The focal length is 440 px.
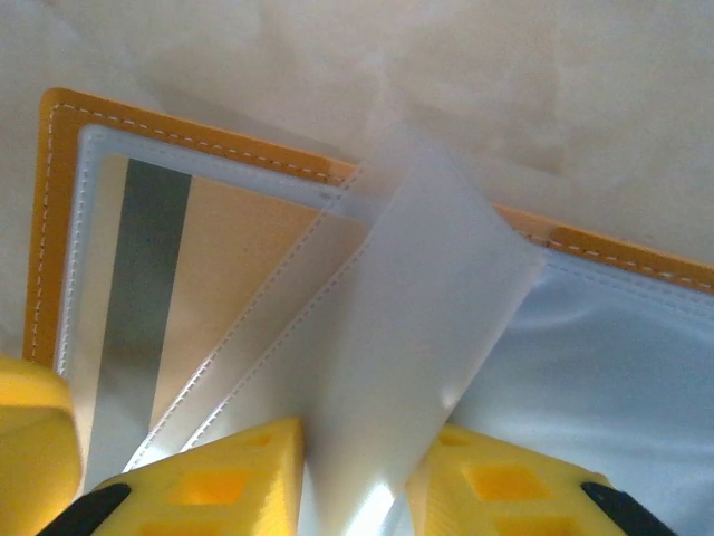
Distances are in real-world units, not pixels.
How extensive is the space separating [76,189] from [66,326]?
0.03 metres

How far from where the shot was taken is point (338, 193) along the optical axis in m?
0.08

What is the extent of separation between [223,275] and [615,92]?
0.08 m

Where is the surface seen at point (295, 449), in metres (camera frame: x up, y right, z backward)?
(-0.032, -0.011, -0.079)

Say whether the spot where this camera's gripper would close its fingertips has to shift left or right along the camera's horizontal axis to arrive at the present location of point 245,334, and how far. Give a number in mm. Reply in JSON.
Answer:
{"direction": "left", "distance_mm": 23}

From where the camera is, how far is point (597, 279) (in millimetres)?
74

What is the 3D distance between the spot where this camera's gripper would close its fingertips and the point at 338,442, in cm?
0.9

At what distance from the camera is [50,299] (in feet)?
0.33

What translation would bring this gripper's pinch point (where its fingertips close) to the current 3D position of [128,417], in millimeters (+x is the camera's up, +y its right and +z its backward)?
(3, -53, -6)

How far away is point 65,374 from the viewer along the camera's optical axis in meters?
0.10

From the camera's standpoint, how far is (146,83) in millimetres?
92

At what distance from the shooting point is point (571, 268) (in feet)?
0.24

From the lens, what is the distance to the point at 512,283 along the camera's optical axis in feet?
0.24

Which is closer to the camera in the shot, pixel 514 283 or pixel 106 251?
pixel 514 283

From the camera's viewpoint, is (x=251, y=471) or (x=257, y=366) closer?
(x=251, y=471)

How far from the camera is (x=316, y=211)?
8.4cm

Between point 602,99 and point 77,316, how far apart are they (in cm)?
11.7

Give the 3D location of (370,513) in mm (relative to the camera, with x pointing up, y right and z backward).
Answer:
(-48, 3, -87)

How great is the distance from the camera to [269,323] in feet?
0.29

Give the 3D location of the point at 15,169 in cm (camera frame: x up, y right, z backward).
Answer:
(2.4, -8.0, -10.2)

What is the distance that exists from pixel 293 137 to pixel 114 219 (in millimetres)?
42

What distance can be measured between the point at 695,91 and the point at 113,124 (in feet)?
0.35

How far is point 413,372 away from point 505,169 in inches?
1.61
